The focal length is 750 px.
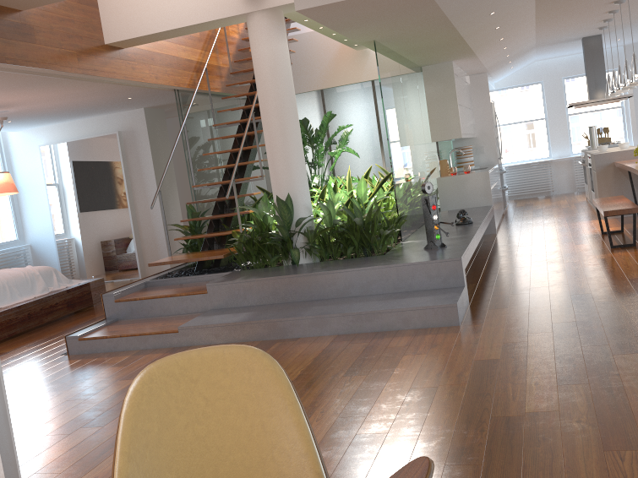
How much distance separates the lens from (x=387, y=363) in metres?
4.37

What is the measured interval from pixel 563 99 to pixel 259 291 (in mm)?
9949

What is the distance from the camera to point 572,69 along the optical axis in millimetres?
13964

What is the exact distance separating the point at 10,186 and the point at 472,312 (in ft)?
17.4

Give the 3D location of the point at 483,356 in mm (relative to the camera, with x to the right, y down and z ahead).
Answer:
(925, 662, 4224)

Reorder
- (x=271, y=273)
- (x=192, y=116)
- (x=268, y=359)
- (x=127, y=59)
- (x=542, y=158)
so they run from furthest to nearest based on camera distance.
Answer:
1. (x=542, y=158)
2. (x=192, y=116)
3. (x=127, y=59)
4. (x=271, y=273)
5. (x=268, y=359)

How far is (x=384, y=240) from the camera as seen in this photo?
6.38 metres

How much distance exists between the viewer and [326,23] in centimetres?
577

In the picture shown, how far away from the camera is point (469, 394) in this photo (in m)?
3.62

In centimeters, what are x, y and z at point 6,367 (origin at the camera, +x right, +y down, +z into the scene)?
(-244, 101, 580)

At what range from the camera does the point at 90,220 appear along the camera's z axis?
10673mm

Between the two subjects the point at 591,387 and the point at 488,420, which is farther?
the point at 591,387

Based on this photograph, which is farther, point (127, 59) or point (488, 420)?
point (127, 59)

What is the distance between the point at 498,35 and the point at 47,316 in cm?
587

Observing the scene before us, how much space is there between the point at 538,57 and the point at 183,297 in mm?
9413

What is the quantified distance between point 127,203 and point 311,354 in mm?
6351

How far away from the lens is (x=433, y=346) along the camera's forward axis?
460cm

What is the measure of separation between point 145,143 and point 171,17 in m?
4.02

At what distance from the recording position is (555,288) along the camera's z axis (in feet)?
19.0

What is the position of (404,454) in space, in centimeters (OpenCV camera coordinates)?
(34, 87, 301)

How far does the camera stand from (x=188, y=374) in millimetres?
2045

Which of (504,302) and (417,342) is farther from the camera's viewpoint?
(504,302)

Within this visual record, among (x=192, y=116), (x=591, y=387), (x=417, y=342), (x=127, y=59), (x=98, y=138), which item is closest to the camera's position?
(x=591, y=387)
